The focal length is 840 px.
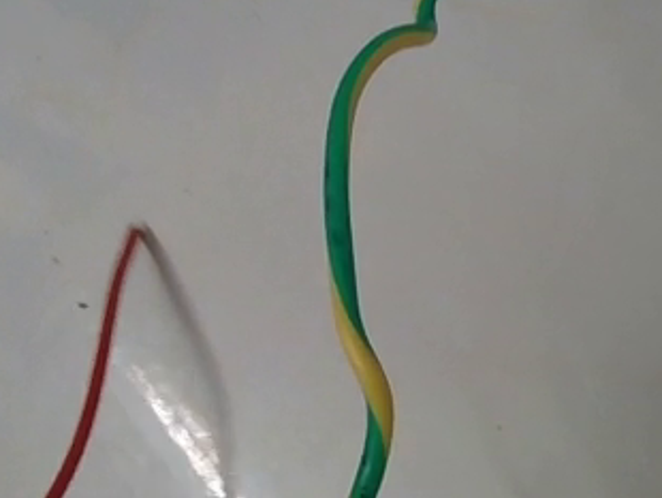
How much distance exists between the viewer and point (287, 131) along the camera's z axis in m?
0.194

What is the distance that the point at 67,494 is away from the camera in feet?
0.653

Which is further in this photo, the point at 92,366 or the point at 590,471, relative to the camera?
the point at 92,366

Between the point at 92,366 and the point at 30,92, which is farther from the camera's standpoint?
the point at 30,92

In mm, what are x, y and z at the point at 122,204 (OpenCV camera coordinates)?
(-51, -11, 207)

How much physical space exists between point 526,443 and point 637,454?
21 millimetres

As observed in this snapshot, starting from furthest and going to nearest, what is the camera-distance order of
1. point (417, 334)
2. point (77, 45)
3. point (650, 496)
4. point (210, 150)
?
1. point (77, 45)
2. point (210, 150)
3. point (417, 334)
4. point (650, 496)

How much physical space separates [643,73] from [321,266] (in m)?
0.076

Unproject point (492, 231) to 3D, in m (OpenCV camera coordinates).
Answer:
(0.033, -0.003, 0.172)

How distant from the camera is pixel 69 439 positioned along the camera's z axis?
0.201 meters

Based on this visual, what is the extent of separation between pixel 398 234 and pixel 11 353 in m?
0.105

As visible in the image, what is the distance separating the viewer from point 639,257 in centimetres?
16.1

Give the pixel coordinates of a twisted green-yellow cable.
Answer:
[355, 340]

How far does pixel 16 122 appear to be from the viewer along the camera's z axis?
22.4cm

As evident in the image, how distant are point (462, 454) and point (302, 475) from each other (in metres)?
0.035

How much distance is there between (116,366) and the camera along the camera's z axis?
20.0 centimetres

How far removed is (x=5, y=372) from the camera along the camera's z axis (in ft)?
0.696

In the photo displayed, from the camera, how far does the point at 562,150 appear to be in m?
0.170
